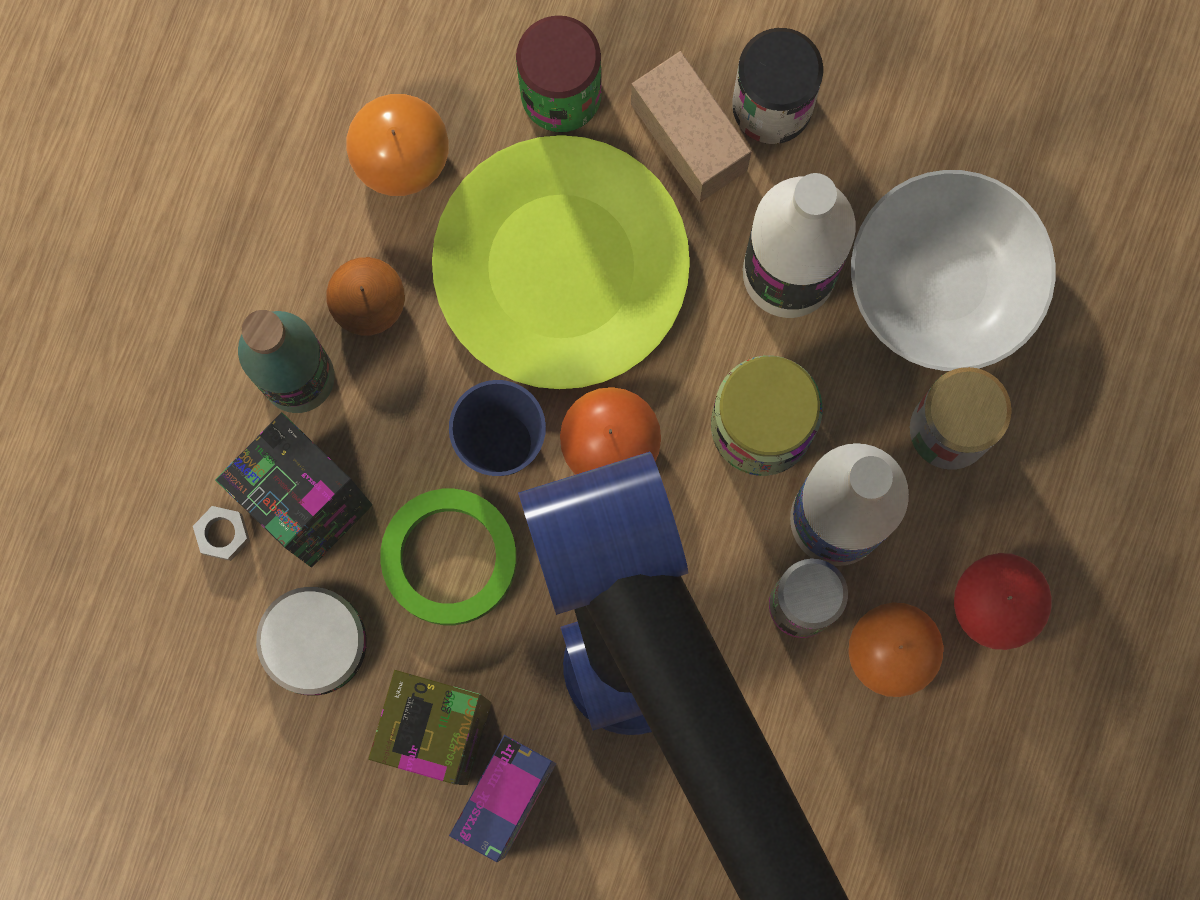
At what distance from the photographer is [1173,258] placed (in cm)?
230.0

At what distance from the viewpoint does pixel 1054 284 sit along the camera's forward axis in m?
2.249

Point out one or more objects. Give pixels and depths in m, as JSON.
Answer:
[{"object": "nut", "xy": [205, 526], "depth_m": 2.257}]

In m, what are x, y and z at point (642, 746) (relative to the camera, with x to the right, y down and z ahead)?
(0.034, 0.236, 2.255)

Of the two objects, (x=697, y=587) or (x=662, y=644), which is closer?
(x=662, y=644)

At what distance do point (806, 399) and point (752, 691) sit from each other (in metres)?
0.252

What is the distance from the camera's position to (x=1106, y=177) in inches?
90.88

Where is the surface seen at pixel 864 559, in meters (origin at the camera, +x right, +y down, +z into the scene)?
(0.212, 0.088, 2.272)

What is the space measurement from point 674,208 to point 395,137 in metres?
0.232

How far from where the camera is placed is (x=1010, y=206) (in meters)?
2.271

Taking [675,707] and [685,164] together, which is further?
[685,164]

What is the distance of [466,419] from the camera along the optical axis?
7.326ft

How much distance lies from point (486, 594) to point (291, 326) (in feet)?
0.911

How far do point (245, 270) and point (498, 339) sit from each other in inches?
8.46

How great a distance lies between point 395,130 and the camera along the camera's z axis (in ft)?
7.346

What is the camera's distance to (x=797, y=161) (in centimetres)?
231.1

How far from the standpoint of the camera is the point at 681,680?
1.805 meters
